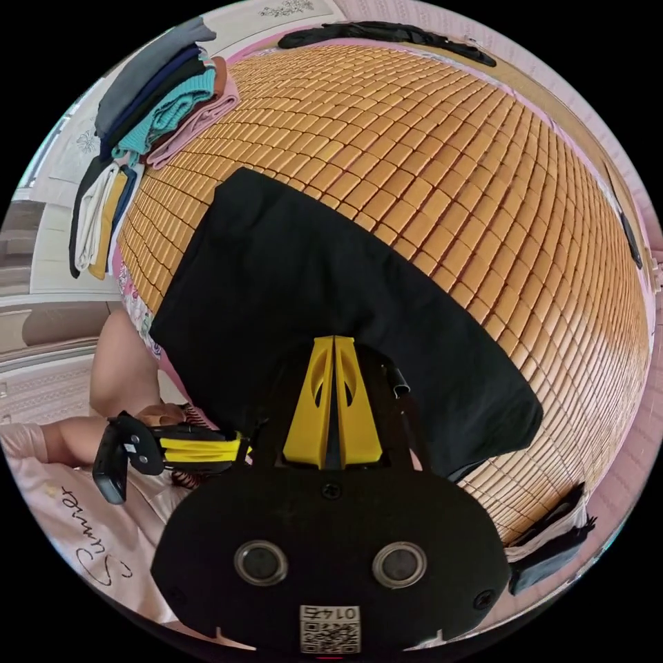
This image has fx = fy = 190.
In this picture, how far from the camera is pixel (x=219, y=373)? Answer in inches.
8.7 in.

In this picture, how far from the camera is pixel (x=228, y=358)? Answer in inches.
8.4 in.

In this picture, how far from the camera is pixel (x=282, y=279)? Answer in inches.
7.5 in.

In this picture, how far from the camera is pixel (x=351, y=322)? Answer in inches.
7.2 in.

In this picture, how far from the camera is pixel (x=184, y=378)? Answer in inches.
9.5 in.

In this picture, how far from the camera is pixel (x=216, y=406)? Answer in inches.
9.0 in.

